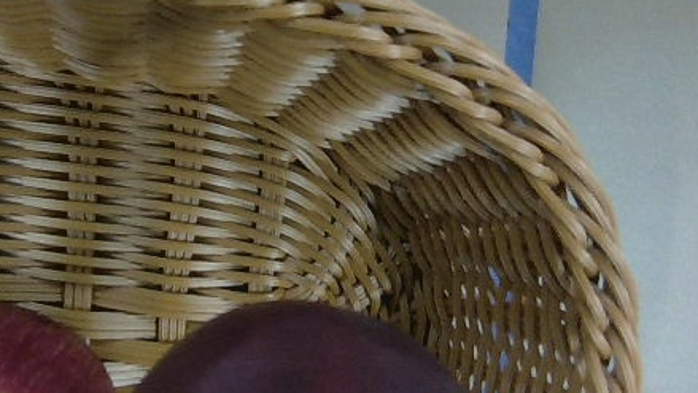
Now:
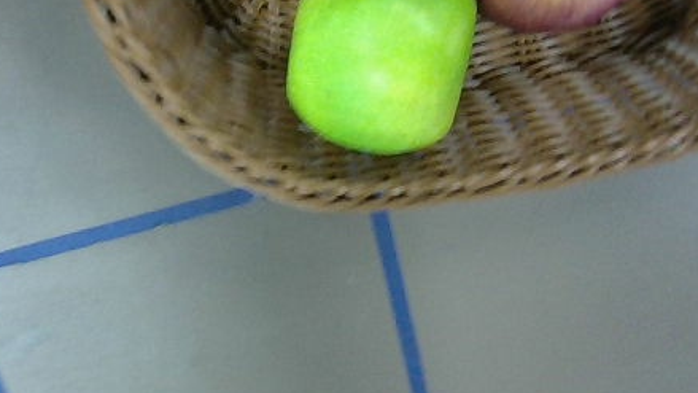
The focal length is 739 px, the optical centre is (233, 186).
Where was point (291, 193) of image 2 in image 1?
out of view
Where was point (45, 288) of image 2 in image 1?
out of view
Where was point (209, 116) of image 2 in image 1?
out of view
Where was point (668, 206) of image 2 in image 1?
out of view
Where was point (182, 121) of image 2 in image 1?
out of view
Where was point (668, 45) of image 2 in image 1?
out of view
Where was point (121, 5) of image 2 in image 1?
out of view
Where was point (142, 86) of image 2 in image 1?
out of view
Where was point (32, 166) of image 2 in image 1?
out of view
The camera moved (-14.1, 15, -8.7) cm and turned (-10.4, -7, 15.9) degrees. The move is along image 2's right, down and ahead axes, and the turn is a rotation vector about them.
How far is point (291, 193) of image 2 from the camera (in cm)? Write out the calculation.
Match in image 1: out of view, so can't triangulate
Estimated depth ≈ 32.0 cm
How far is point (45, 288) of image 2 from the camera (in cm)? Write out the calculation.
Match in image 1: out of view, so can't triangulate
Estimated depth ≈ 40.4 cm
